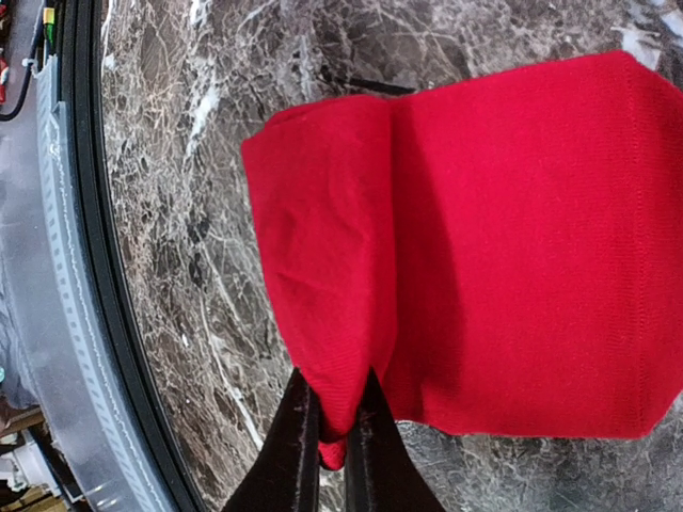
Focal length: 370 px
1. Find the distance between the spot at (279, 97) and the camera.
9.6 cm
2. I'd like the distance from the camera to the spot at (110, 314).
18.1 cm
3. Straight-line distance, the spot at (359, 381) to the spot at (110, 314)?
17.4 cm
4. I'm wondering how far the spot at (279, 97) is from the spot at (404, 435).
10.2 cm
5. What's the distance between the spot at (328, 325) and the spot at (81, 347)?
24.1 cm
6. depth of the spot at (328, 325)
6.7 cm
